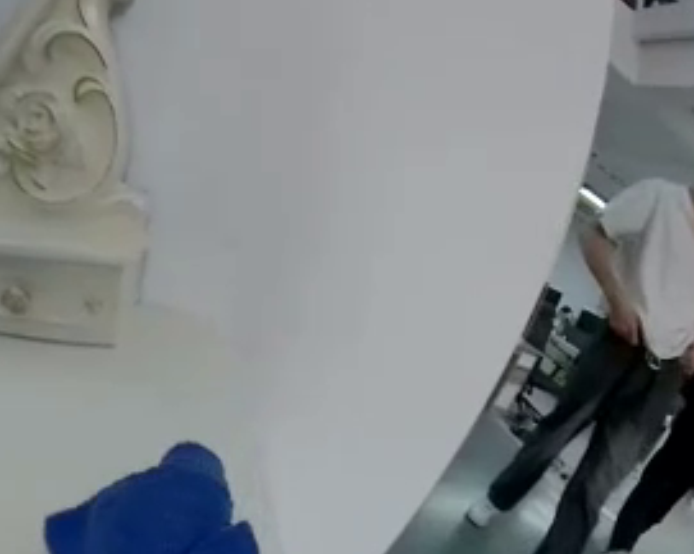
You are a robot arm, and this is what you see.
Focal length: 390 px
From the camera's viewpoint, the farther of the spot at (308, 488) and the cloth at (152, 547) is the spot at (308, 488).
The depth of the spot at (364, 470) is 0.606 m.
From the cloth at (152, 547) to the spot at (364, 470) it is 0.587 m.
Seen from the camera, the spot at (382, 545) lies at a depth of 0.689 m.
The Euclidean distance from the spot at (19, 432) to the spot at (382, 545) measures 0.740 m.
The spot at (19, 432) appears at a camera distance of 0.163 m.
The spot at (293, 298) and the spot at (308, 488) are 0.326 m apart.
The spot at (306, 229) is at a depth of 0.459 m.
